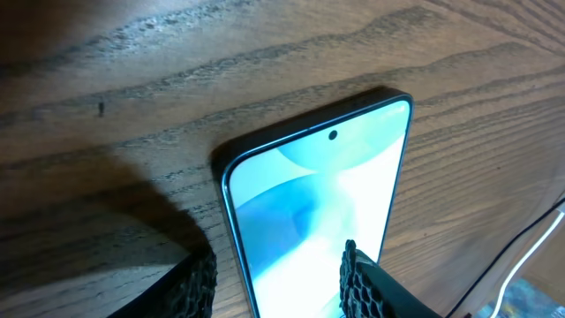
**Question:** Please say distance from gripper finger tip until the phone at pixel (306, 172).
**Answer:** 31mm

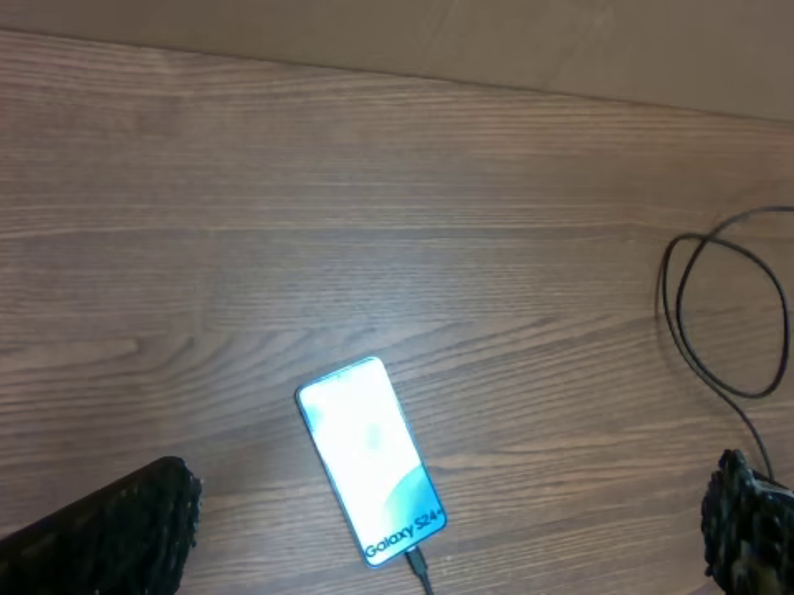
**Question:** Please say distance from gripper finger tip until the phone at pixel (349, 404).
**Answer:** 370mm

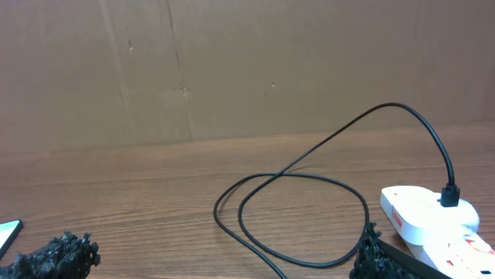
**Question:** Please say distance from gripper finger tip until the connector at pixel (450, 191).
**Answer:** 279mm

